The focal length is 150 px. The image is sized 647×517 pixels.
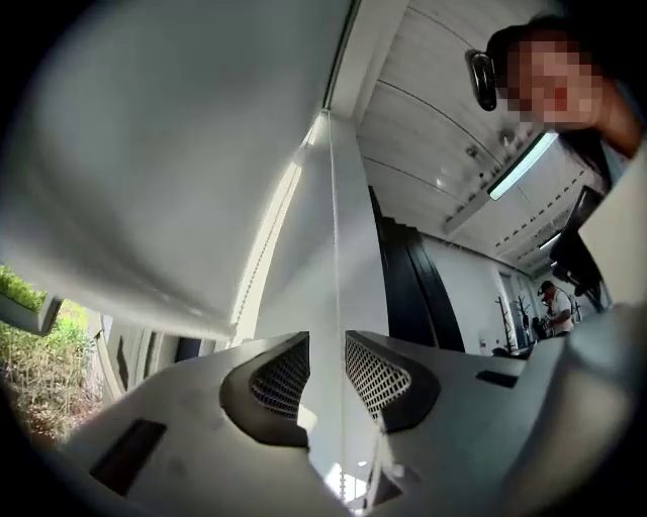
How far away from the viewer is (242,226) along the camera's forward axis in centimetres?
22.8

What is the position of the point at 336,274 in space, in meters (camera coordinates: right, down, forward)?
(0.018, 0.027, 0.250)

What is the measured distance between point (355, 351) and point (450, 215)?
8.867 feet

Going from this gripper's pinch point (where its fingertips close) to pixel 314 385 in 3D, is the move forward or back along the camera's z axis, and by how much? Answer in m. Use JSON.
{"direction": "forward", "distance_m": 0.052}

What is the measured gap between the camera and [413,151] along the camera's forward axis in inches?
50.74

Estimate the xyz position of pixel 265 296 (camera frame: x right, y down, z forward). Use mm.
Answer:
(-86, 55, 207)

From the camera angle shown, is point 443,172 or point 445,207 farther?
point 445,207

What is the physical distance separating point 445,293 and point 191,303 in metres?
0.738

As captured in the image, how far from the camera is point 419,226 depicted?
6.863ft

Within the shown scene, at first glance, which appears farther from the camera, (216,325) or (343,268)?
(343,268)

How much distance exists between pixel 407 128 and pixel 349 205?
1.542 meters

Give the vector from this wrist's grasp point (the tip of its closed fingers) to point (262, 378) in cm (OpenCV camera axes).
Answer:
(-3.8, 0.4, -5.2)

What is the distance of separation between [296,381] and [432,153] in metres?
2.044

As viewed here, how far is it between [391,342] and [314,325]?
0.454ft

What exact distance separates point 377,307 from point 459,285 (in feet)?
8.372

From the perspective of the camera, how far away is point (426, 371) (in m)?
0.050

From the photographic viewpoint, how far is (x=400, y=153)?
134.0 cm

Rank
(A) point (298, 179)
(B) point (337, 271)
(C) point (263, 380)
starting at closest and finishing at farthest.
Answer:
(C) point (263, 380) → (B) point (337, 271) → (A) point (298, 179)

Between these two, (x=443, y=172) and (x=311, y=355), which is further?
(x=443, y=172)

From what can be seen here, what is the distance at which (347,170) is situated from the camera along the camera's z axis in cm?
43.8

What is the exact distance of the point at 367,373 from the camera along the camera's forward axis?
81mm

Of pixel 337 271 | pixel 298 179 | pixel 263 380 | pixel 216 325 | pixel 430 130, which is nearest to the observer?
pixel 263 380

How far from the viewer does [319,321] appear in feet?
0.677

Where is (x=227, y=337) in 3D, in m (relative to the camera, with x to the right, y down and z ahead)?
(-0.127, 0.105, 0.166)

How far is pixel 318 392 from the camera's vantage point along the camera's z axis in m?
0.158

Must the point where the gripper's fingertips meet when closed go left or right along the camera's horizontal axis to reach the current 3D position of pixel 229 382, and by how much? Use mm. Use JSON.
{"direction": "left", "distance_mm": 47}

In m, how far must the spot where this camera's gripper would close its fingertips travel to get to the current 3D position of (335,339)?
0.107
